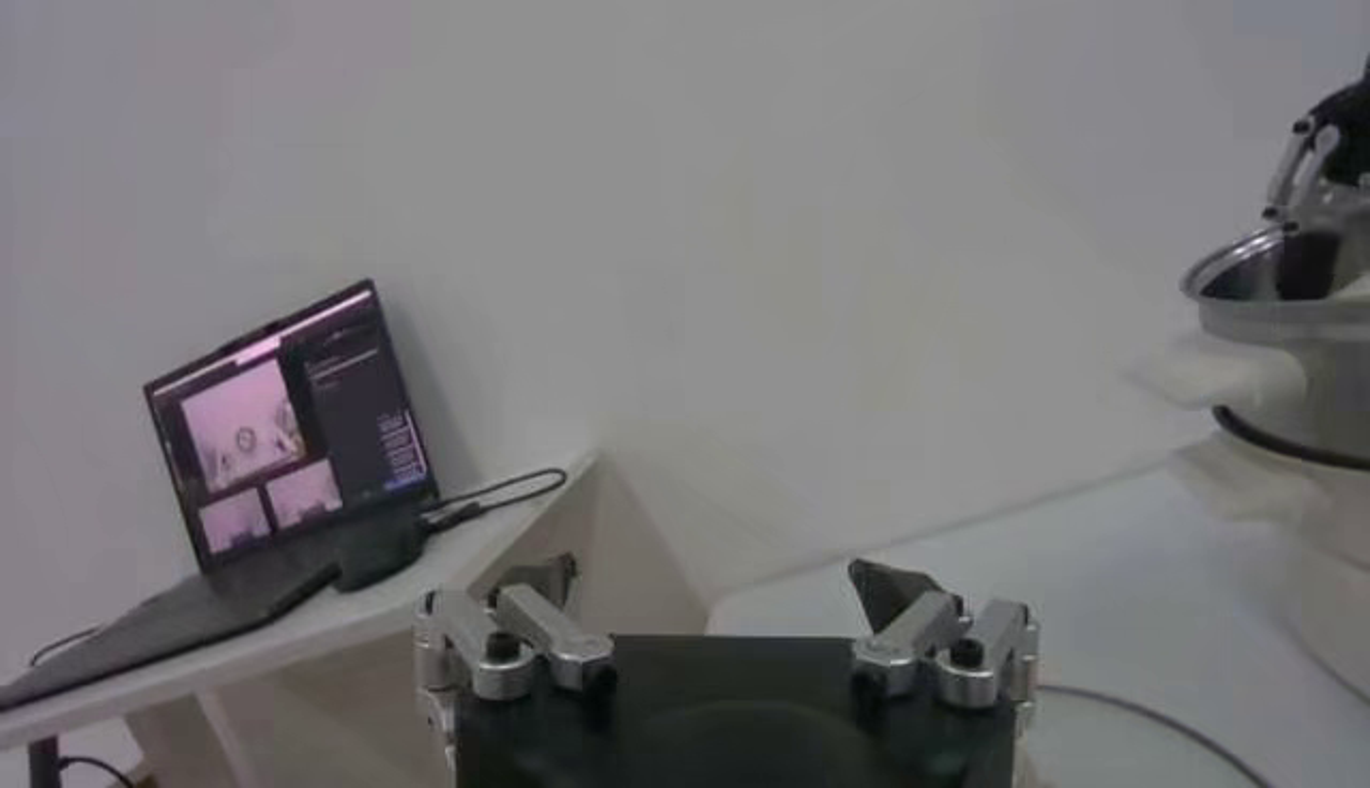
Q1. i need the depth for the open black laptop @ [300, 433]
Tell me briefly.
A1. Looking through the camera, the open black laptop @ [300, 433] is about 835 mm away.

